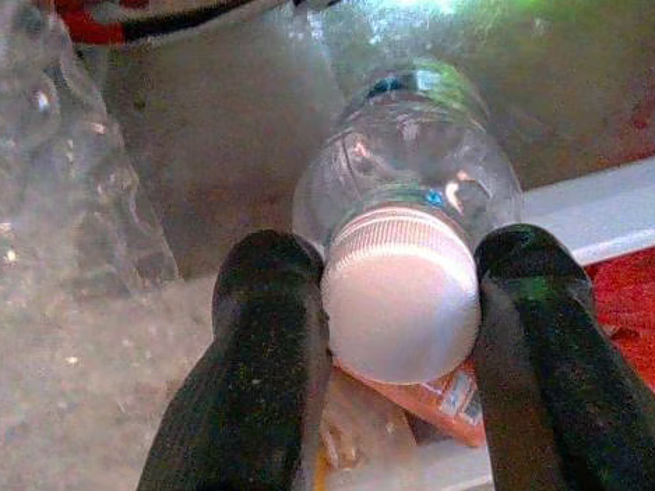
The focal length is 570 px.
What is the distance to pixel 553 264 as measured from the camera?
3.29 inches

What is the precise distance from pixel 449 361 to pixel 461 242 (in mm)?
20

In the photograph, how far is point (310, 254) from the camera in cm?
9.1

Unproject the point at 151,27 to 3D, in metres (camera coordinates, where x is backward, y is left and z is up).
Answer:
(-0.370, 0.113, 0.141)

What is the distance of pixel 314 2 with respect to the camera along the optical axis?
1.132 ft

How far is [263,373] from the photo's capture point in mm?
64

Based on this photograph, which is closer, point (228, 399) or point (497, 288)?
point (228, 399)

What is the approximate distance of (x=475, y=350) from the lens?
9.2 cm

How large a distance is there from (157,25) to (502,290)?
1.156 ft

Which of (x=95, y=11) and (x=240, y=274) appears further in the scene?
(x=95, y=11)

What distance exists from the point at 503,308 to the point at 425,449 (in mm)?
322

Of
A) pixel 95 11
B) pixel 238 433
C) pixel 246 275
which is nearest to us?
pixel 238 433

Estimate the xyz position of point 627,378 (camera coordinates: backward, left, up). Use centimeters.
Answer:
(-6.3, -3.4, -1.5)

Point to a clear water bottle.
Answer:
(405,176)

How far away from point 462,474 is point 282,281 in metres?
0.343

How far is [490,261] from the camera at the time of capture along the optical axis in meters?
0.090

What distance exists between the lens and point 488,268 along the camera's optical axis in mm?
90

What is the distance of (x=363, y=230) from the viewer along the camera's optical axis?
9.0cm
